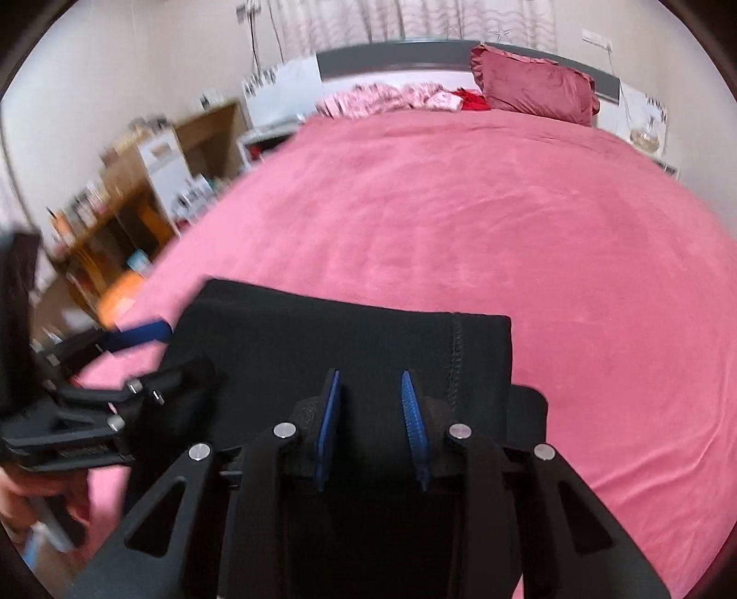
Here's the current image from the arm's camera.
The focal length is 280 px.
Input: Find the pants. Give the pixel, then the depth in mm. Format: JSON
Output: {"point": [322, 332], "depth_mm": 180}
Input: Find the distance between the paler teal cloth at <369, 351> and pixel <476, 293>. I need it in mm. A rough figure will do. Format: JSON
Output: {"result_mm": null}
